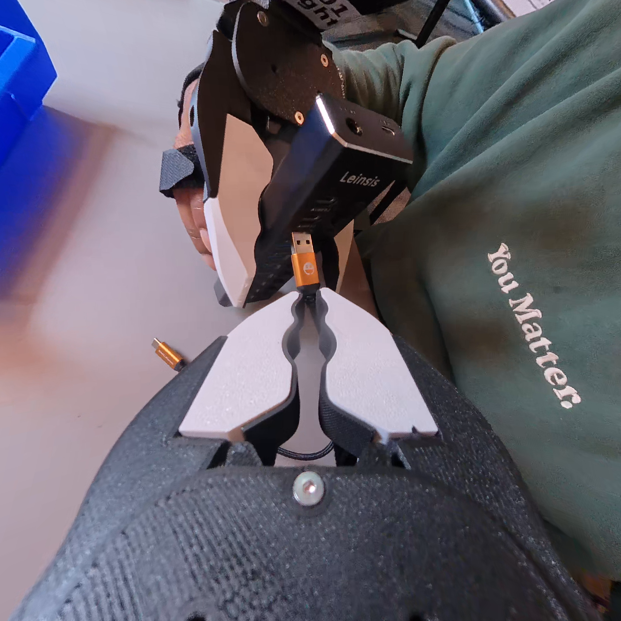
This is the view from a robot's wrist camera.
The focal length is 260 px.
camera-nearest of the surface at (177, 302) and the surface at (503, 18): The surface at (177, 302).
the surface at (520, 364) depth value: 0.203 m.
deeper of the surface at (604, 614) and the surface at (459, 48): The surface at (459, 48).
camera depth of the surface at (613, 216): 0.178 m.
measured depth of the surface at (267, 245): 0.144 m.
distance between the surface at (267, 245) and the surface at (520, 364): 0.211 m.
